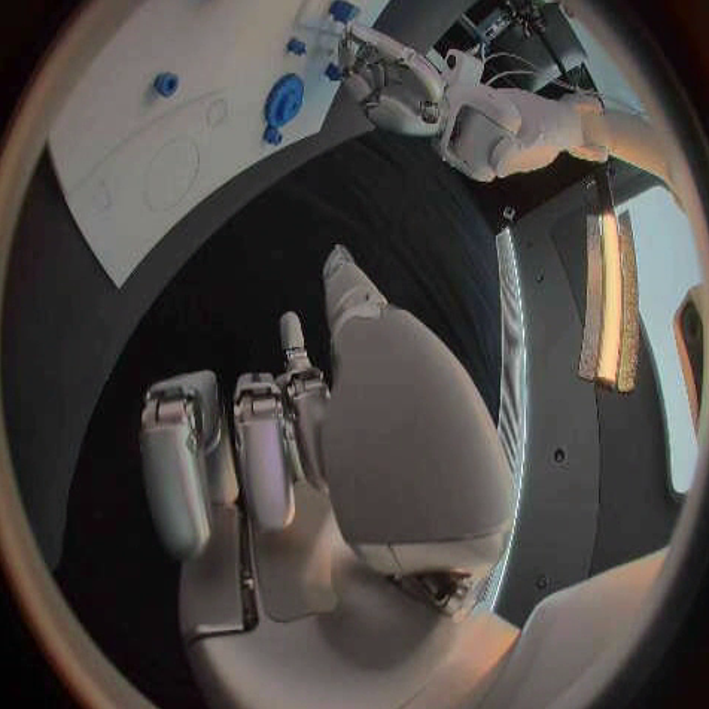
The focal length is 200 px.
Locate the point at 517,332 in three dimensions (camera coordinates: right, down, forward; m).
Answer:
(1.477, -0.155, 1.468)

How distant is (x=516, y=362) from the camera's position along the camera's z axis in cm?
137.2

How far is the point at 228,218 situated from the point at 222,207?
33mm

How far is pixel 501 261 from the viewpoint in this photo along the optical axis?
6.500ft

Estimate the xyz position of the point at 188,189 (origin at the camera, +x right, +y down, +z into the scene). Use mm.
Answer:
(-174, -140, 140)

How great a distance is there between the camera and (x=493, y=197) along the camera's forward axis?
2049 millimetres

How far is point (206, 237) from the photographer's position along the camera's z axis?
23.3cm

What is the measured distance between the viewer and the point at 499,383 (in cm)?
138.7

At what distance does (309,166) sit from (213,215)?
0.282 metres

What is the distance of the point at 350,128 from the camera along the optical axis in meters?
0.430

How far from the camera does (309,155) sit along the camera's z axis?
0.367 metres

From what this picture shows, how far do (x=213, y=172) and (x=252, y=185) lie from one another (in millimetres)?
120

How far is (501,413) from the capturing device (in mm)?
1291

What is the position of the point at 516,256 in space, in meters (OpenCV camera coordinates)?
(1.919, -0.921, 1.827)

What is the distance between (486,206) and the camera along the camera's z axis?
2.152m

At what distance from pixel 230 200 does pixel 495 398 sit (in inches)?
67.44

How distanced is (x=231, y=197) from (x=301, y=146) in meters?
0.179
